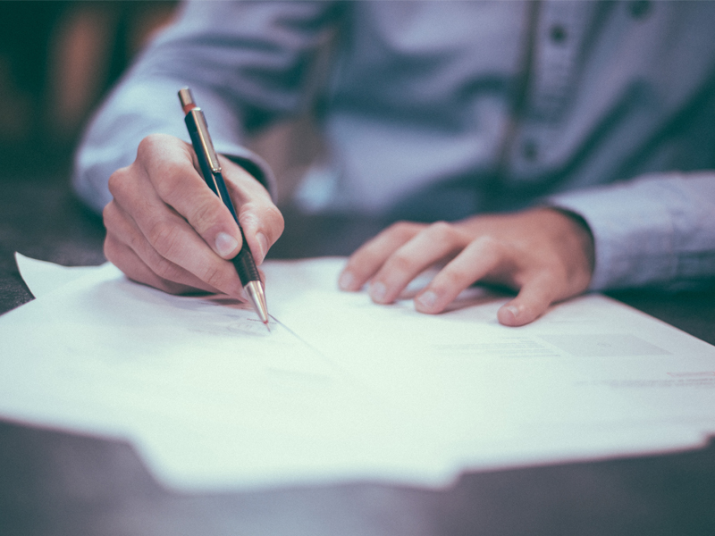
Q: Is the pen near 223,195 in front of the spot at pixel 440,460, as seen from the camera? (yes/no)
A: No
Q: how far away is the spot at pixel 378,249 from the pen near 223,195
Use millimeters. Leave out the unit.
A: 107
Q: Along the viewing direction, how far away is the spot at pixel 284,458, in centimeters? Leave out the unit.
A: 20.6
